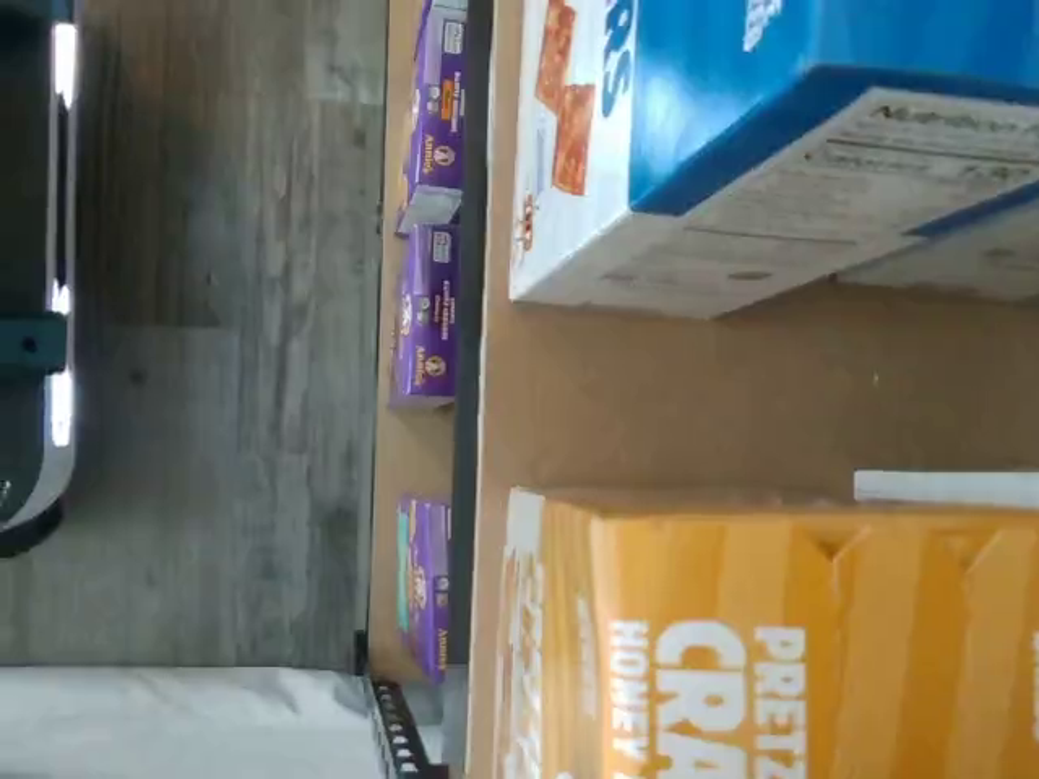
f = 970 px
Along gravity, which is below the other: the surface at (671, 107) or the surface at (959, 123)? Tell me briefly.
The one that's lower is the surface at (671, 107).

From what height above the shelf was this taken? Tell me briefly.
The lens's height over the shelf is 0.326 m.

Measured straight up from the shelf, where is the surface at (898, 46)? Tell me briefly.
Measured up from the shelf, the surface at (898, 46) is at 0.214 m.

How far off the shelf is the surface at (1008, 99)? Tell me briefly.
The surface at (1008, 99) is 0.209 m above the shelf.

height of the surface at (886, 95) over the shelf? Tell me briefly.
Relative to the shelf, the height of the surface at (886, 95) is 0.204 m.

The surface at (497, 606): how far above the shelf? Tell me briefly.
Measured up from the shelf, the surface at (497, 606) is at 0.000 m.

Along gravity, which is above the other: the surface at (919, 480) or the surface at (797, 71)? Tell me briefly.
The one that's higher is the surface at (797, 71).

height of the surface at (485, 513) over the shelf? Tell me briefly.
Measured up from the shelf, the surface at (485, 513) is at 0.000 m.

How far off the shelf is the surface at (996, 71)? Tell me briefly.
Relative to the shelf, the height of the surface at (996, 71) is 0.215 m.

